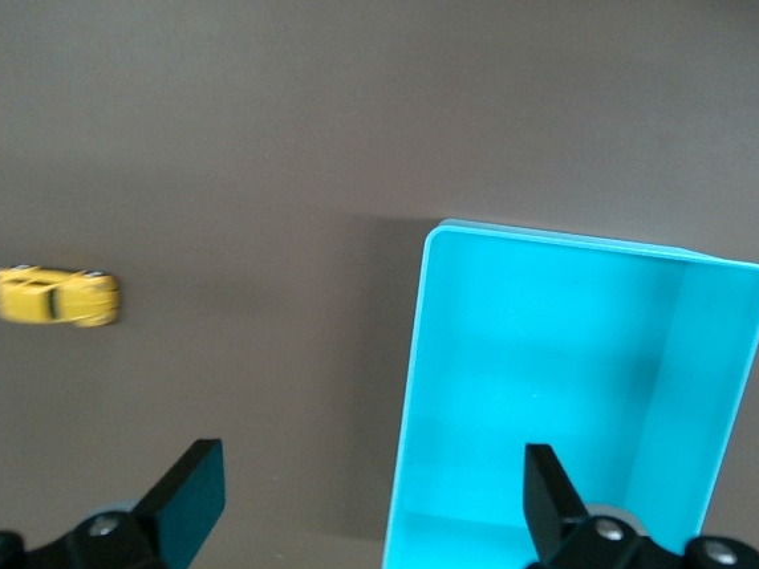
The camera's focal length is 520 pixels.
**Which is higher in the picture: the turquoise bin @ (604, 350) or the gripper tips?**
The turquoise bin @ (604, 350).

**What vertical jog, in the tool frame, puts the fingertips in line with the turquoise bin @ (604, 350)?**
Down by 0.050 meters.

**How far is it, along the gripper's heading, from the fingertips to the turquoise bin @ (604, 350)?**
0.291 meters.

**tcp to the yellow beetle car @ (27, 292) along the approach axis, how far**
0.276 meters.

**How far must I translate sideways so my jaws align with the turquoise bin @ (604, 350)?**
Right by 0.187 meters.

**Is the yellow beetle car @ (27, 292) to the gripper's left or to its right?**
Left.

